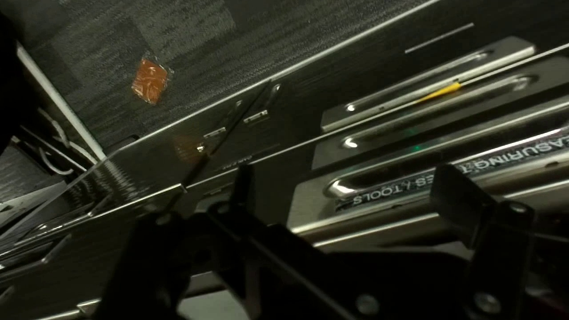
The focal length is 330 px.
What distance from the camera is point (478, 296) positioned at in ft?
0.225

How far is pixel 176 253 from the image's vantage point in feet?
0.319

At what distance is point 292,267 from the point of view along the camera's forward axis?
0.079 m

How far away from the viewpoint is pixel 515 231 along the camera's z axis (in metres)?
0.095

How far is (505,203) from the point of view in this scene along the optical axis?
118mm

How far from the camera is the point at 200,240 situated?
110 mm

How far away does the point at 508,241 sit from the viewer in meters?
0.090

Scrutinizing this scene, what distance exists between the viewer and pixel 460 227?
0.137m

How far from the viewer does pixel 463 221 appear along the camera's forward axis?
5.28 inches
